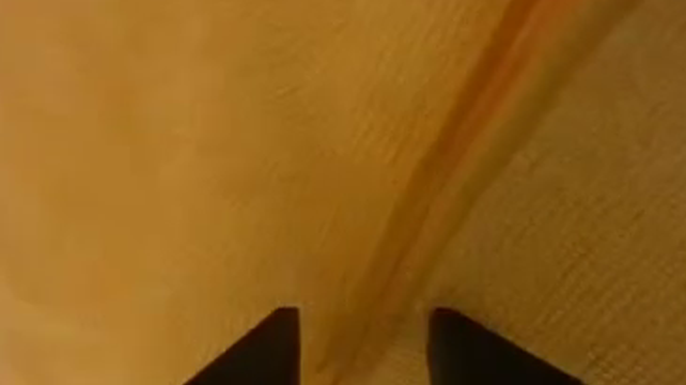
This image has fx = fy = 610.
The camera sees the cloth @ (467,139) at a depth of 4.4 inches.
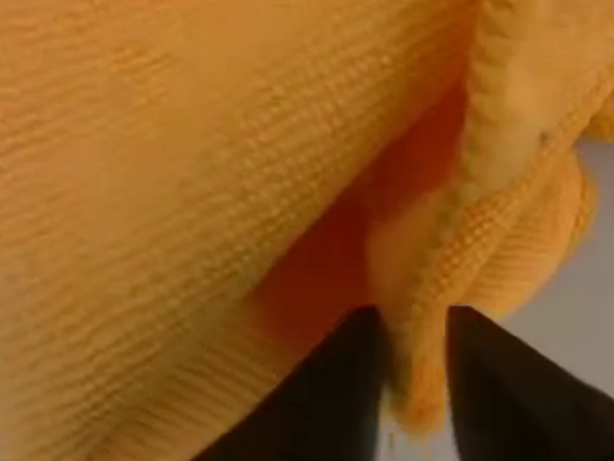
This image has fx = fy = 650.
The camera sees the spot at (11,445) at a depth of 4.0 inches.
